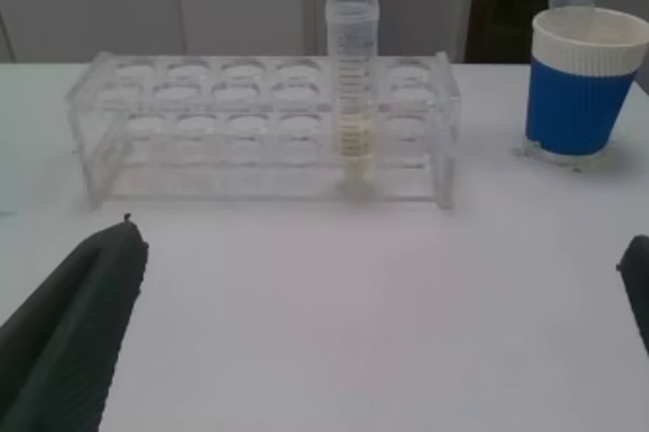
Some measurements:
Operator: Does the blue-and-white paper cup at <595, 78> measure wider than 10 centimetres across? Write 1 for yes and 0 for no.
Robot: 0
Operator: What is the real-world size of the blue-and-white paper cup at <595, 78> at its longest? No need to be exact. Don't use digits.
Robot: ten centimetres
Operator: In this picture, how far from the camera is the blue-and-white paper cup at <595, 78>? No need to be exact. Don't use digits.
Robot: forty-one centimetres
